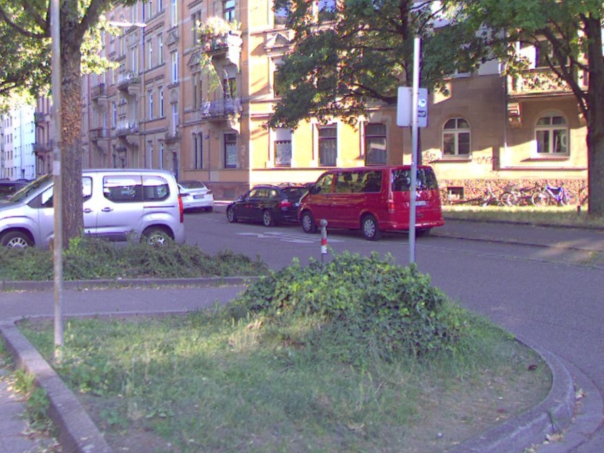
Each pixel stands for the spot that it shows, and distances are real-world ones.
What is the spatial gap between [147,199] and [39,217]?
2.15 meters

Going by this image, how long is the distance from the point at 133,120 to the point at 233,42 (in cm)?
1630

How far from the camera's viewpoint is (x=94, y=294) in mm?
8731

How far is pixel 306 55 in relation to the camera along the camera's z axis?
2425 cm

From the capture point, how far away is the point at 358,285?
6668 mm

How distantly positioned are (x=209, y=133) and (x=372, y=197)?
914 inches

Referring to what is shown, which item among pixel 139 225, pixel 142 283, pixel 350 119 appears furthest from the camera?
pixel 350 119

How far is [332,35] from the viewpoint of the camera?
25.4 meters

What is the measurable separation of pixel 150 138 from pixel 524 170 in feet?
89.9

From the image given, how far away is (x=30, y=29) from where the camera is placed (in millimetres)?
10599

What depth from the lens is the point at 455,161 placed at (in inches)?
1361

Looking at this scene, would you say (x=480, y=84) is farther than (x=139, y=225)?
Yes

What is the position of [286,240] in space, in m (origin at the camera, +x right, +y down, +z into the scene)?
(-0.42, 0.34, 17.94)

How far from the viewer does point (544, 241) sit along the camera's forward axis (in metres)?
17.6

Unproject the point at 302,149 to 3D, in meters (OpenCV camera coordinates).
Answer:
(-0.03, -3.89, 37.81)

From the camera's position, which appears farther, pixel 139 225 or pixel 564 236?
pixel 564 236

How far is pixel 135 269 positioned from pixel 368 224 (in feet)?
34.3

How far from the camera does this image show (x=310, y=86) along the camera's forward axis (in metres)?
25.3

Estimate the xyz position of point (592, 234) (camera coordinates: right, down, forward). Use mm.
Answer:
(6638, 144, 18391)

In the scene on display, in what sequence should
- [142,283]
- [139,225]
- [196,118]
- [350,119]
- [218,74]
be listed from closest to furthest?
[142,283], [139,225], [350,119], [218,74], [196,118]

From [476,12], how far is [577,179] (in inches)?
596

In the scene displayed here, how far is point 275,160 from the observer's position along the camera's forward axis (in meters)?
38.7

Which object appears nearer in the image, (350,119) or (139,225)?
(139,225)
